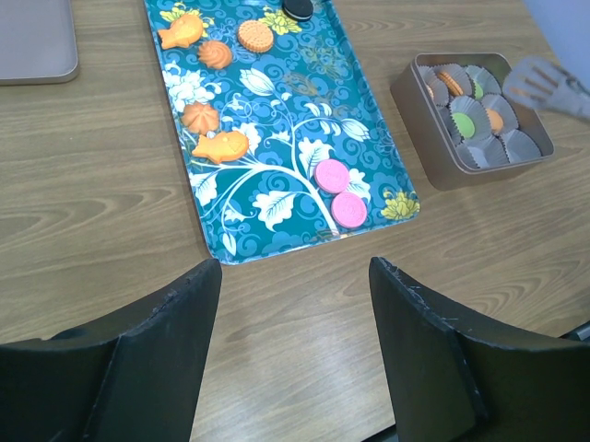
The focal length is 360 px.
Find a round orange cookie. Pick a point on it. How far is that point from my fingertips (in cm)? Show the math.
Where the fingertips would meet: pixel (293, 266), depth ≈ 14.9 cm
Round orange cookie: pixel (254, 36), depth ≈ 46.1 cm
Forward = object depth - fingertip depth = 46.1 - 14.9 = 31.2 cm
Right of the fingertips ≈ -5.4 cm
Down from the fingertips ≈ -25.9 cm
Distance = √(forward² + right² + down²) = √(31.2² + (-5.4)² + (-25.9)²) = 40.9 cm
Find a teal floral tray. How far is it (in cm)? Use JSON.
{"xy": [300, 98], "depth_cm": 46.2}
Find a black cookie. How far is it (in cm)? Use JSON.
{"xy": [298, 14], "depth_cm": 50.4}
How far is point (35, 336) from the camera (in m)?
0.299
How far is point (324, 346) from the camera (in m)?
0.369
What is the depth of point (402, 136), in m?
0.500
